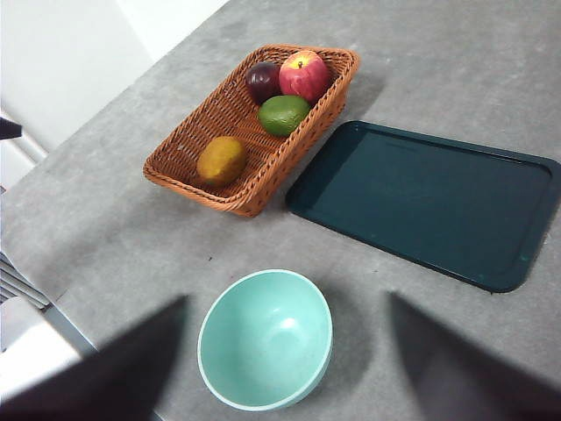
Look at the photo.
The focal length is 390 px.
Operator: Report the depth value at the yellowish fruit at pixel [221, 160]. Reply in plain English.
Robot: From the viewpoint of this photo, the yellowish fruit at pixel [221, 160] is 496 millimeters away.
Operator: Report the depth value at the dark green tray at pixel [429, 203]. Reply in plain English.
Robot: From the viewpoint of this photo, the dark green tray at pixel [429, 203] is 423 millimeters away.
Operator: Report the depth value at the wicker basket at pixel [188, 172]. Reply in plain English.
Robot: From the viewpoint of this photo, the wicker basket at pixel [188, 172] is 568 millimeters away.
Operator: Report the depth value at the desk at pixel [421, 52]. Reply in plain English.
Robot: From the viewpoint of this photo, the desk at pixel [421, 52] is 591 millimeters away.
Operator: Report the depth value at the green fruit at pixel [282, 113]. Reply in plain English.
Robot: From the viewpoint of this photo, the green fruit at pixel [282, 113] is 510 millimeters away.
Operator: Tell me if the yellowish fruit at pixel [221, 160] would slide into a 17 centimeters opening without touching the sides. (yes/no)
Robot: yes
